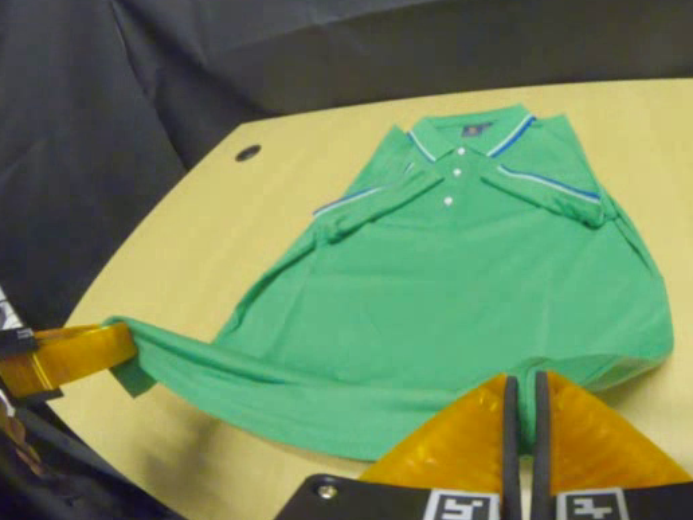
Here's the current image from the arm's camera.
[request] The spot at (656, 367) — depth?
[reply] about 23.6 centimetres
[request] the spot at (394, 372) further than 80 centimetres from cam
[reply] no
[request] depth check: the spot at (230, 230) vs the spot at (331, 250), which is farther
[reply] the spot at (230, 230)
[request] Between the spot at (690, 257) and the spot at (230, 230), what's the distance?
[reply] about 55.4 centimetres
[request] What is the depth value of the spot at (179, 249)?
[reply] about 61.6 centimetres
[request] How far back from the lens is the spot at (690, 257)?
[reply] about 27.6 centimetres
